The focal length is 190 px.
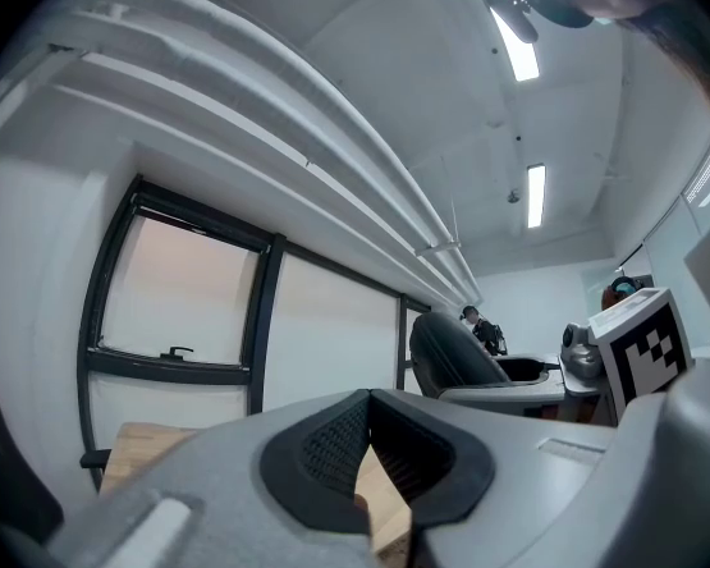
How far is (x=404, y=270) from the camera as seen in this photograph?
203.3 centimetres

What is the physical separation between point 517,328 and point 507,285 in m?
0.862

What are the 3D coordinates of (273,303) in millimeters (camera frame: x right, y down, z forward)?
(-511, 119, 1157)

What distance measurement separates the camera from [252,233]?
116.8 cm

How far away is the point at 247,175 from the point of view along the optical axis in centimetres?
90.0

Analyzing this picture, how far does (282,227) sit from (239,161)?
46.2 centimetres

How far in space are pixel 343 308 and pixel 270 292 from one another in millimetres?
733

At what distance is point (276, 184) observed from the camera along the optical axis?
1.033 m

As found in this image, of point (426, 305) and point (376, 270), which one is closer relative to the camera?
point (376, 270)

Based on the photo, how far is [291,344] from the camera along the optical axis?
129.5cm

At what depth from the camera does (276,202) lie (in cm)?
102.3

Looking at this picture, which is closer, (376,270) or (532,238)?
(376,270)

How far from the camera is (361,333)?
185.7 centimetres

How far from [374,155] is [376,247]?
88.4 centimetres

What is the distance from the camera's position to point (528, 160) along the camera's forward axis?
1.726 meters

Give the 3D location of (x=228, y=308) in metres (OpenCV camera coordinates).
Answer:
(-0.761, 0.141, 1.050)

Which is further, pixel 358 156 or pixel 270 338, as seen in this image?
pixel 270 338

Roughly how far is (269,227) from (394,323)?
176.8 centimetres

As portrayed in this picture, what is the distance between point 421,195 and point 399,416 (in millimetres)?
1289

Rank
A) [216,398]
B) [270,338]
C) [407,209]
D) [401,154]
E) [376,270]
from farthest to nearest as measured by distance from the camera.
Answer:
[401,154] > [376,270] > [407,209] > [270,338] > [216,398]

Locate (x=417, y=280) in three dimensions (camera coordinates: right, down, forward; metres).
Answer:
(0.751, -0.044, 2.240)

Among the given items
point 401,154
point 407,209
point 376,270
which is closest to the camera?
point 407,209

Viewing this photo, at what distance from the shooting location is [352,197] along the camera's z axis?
1258mm
